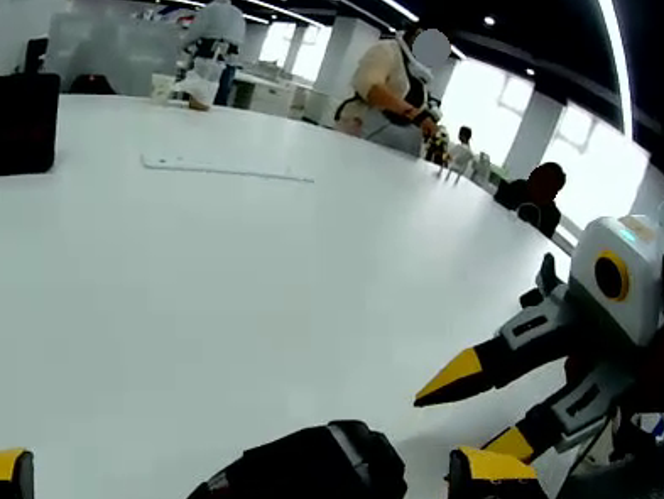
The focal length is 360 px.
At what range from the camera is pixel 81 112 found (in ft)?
1.957

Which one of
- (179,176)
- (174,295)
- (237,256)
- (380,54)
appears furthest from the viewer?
(380,54)

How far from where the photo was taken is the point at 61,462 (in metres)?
0.112

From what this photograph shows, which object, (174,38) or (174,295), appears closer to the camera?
(174,295)

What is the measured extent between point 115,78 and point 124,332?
3.346 ft

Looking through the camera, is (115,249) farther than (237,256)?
No

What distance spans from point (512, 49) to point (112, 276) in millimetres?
5497

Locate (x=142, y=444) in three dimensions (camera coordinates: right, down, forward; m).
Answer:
(-0.094, 0.100, 0.145)

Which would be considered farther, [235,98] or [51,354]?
[235,98]

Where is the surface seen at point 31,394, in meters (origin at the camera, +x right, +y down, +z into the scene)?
(-0.159, 0.077, 0.130)

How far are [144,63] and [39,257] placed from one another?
97.5 cm

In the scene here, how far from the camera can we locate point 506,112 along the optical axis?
16.374ft

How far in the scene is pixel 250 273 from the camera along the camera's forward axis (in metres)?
0.319

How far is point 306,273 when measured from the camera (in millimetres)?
358

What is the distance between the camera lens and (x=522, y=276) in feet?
2.388

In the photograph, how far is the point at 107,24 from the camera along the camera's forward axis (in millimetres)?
800

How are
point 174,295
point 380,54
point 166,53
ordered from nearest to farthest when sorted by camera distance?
point 174,295 < point 166,53 < point 380,54

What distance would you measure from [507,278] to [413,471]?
1.818ft

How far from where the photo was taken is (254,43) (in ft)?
18.904

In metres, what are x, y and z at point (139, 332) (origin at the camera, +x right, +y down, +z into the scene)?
(-0.126, 0.054, 0.206)

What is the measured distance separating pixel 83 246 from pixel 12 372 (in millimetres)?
146

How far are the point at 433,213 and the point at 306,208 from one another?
0.404 m

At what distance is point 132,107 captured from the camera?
736mm
